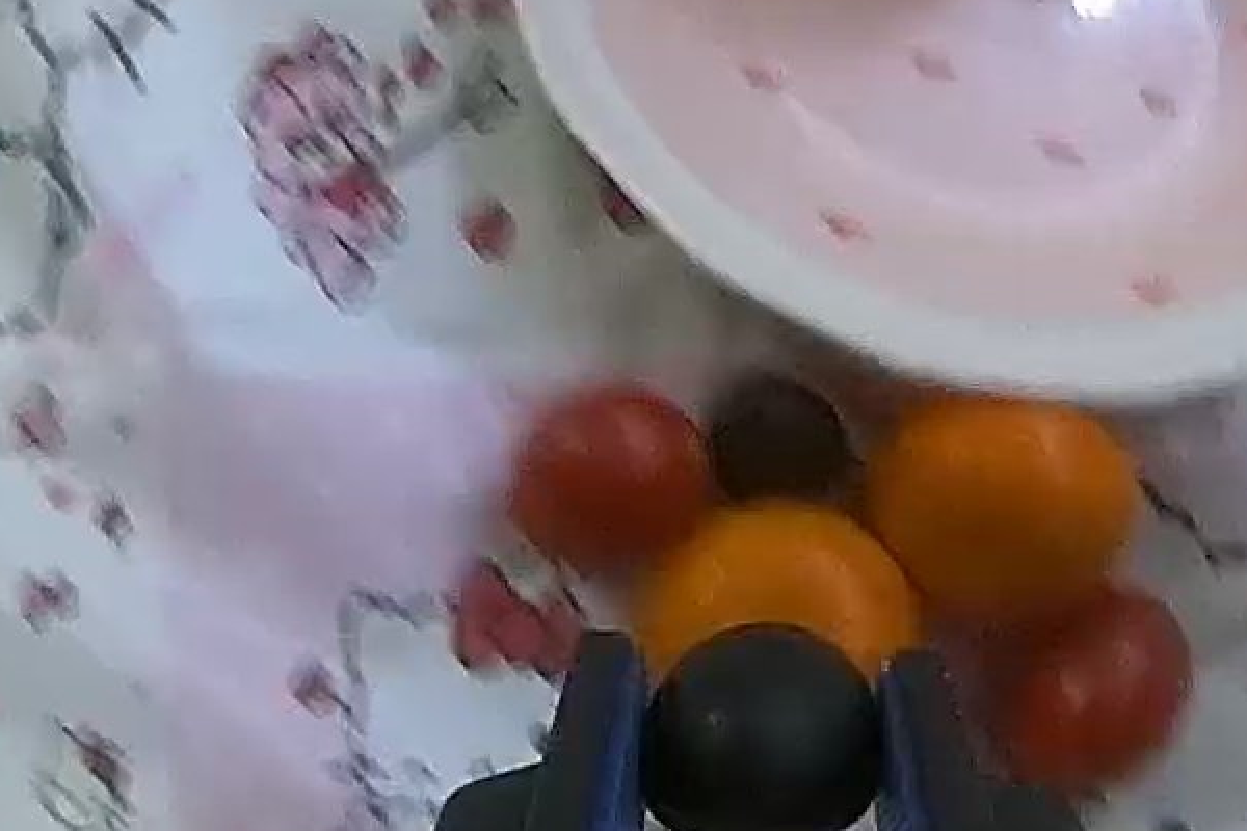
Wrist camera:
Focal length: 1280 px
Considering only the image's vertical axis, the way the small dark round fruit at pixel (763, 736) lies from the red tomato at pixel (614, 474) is down.
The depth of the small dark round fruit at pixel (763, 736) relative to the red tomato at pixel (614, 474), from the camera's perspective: closer.
